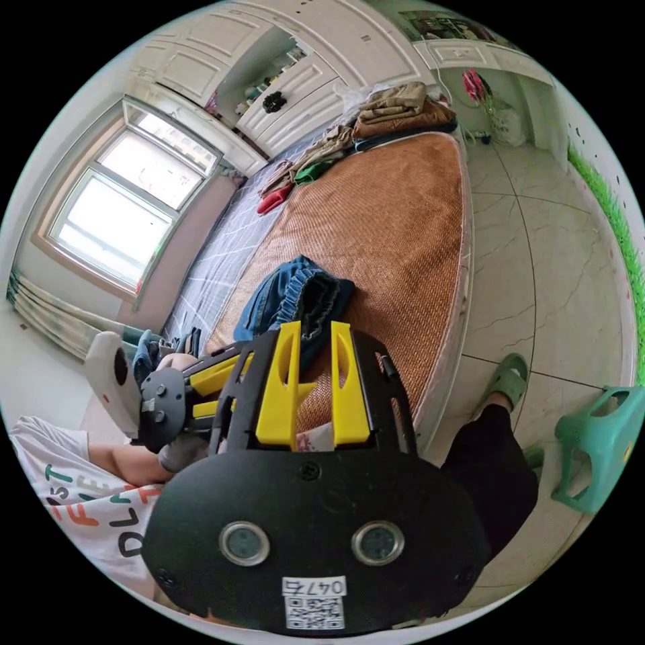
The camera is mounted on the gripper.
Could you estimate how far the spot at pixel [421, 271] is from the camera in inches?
Roughly 9.9 inches
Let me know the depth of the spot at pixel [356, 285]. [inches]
Roughly 12.4 inches
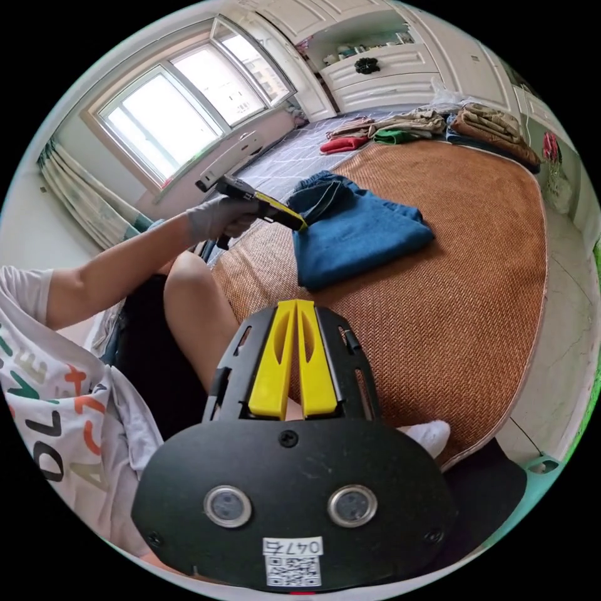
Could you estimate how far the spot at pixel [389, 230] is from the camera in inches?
Roughly 9.6 inches
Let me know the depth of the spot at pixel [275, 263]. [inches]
Roughly 14.8 inches
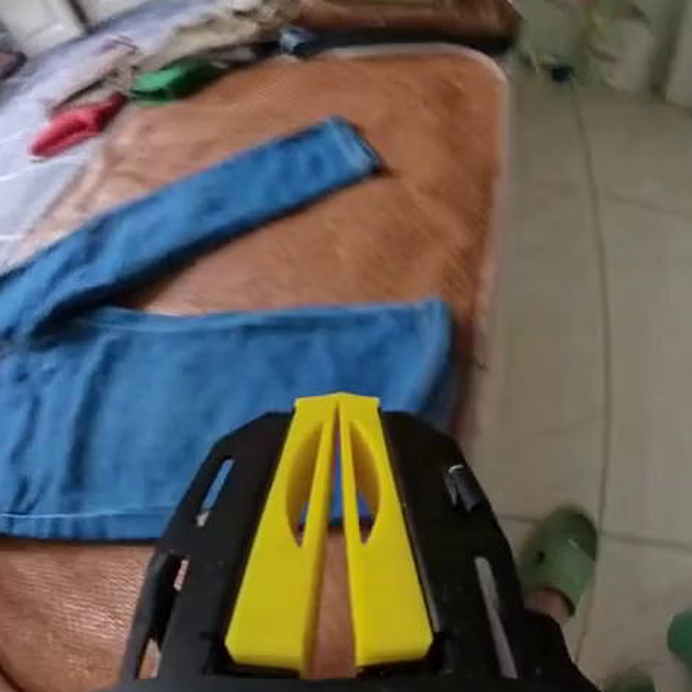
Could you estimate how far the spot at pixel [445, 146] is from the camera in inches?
Roughly 17.2 inches
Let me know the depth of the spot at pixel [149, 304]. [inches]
Roughly 15.1 inches
